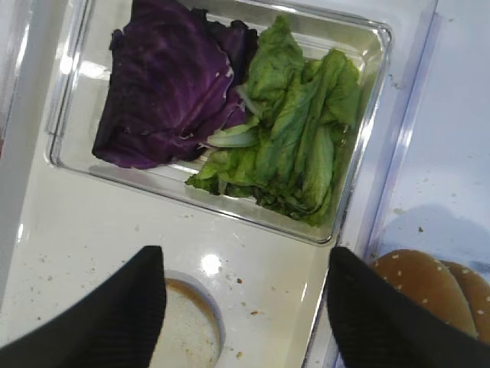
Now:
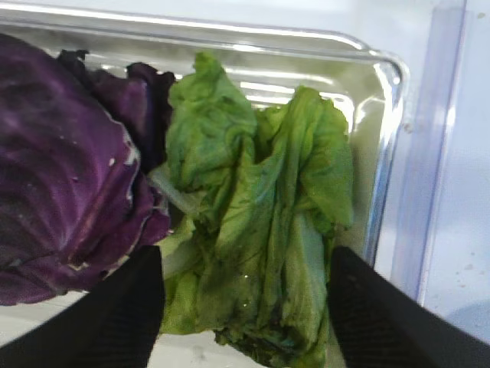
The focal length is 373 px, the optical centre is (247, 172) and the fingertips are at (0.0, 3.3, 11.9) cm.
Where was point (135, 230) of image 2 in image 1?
[223, 118]
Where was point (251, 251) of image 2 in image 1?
[290, 140]
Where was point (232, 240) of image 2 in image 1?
[281, 129]
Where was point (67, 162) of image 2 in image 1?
[189, 74]
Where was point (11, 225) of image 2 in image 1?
[146, 109]
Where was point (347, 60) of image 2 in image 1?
[362, 27]
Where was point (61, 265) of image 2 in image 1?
[173, 137]
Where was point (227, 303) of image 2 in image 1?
[272, 168]
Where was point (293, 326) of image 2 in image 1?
[308, 195]
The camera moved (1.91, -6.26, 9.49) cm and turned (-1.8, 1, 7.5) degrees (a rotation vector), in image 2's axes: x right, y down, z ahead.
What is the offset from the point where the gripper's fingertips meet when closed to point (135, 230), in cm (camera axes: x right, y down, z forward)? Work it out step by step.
In image 1: (223, 118)
Lens distortion: small
With the camera's turn undone = (223, 118) rotated by (1.8, -1, -7.5) degrees = (209, 110)
Shift in y = 110 - 230 = -120 px
Pixels from centre = 110 - 172 = -62 px
Depth = (focal length * move down - pixels from centre * move ahead) / shift = (373 * (-6.26) - (-62) * 9.49) / (-120) = (-2334.98 - (-588.38)) / (-120) = -1746.6 / (-120) = 14.6 cm
Right of the camera = (x - centre x) * depth / focal length = (135 - 247) * 14.6 / 373 = -4.4 cm
Down from the camera = (y - centre y) * depth / focal length = (230 - 172) * 14.6 / 373 = 2.3 cm
From the fingertips = (right, down, depth) - fingertips = (-4.4, 2.3, 14.6) - (0.0, 3.3, 11.9) = (-4.4, -1.0, 2.7) cm
Between the fingers? no
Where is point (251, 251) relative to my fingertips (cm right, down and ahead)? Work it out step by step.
In image 1: (290, 140)
Lens distortion: small
With the camera's turn undone = (290, 140) rotated by (1.8, -1, -7.5) degrees = (278, 123)
Shift in y = 123 - 251 = -128 px
Pixels from centre = 123 - 172 = -49 px
Depth = (focal length * move down - pixels from centre * move ahead) / shift = (373 * (-6.26) - (-49) * 9.49) / (-128) = (-2334.98 - (-465.01)) / (-128) = -1869.97 / (-128) = 14.6 cm
Right of the camera = (x - centre x) * depth / focal length = (251 - 247) * 14.6 / 373 = 0.2 cm
Down from the camera = (y - centre y) * depth / focal length = (251 - 172) * 14.6 / 373 = 3.1 cm
From the fingertips = (right, down, depth) - fingertips = (0.2, 3.1, 14.6) - (0.0, 3.3, 11.9) = (0.2, -0.2, 2.7) cm
Between the fingers? no
